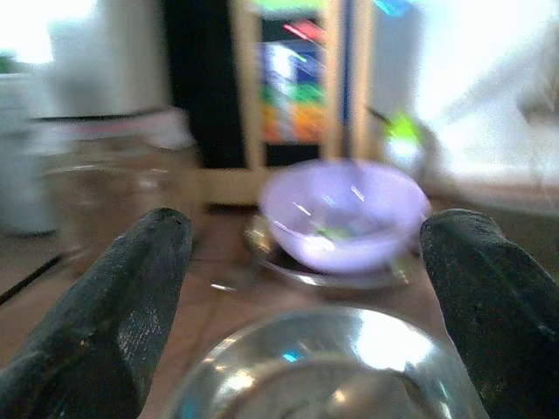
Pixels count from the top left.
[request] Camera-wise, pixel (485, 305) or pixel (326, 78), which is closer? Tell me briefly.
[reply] Pixel (485, 305) and pixel (326, 78) differ in depth, and the closer of them is pixel (485, 305).
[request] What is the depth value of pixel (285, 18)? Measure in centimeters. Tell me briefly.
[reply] The z-distance from the camera to pixel (285, 18) is 35.4 centimetres.
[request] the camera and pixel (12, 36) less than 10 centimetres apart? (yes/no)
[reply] No.
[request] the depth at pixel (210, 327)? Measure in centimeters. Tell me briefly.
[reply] Pixel (210, 327) is at a depth of 26.6 centimetres.
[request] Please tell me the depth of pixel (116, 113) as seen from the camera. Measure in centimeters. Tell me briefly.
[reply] Pixel (116, 113) has a depth from the camera of 27.4 centimetres.
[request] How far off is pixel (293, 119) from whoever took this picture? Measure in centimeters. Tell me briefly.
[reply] Pixel (293, 119) sits 38.9 centimetres from the camera.
